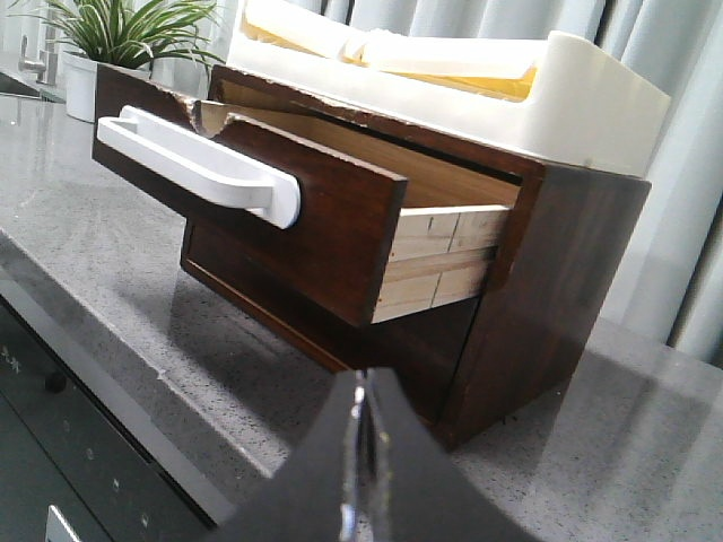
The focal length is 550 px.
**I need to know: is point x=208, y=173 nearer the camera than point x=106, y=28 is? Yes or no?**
yes

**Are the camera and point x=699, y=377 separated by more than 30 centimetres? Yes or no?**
yes

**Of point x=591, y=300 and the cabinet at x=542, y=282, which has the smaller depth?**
the cabinet at x=542, y=282

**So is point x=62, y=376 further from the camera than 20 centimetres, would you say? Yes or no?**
yes

